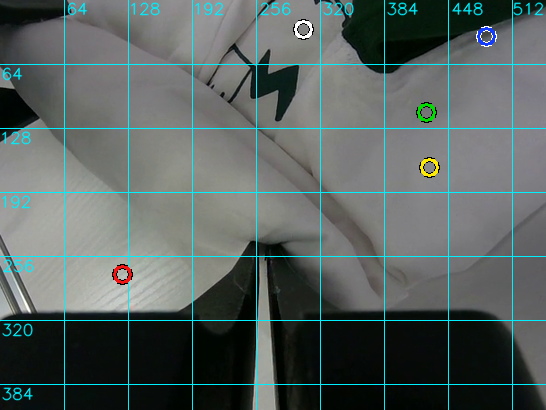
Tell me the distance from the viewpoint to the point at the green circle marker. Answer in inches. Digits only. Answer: 5.4
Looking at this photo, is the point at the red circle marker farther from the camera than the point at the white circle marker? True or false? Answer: True.
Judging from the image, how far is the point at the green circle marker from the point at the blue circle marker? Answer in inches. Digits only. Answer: 1.3
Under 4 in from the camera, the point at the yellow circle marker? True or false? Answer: False.
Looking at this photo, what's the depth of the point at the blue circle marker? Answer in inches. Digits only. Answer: 5.1
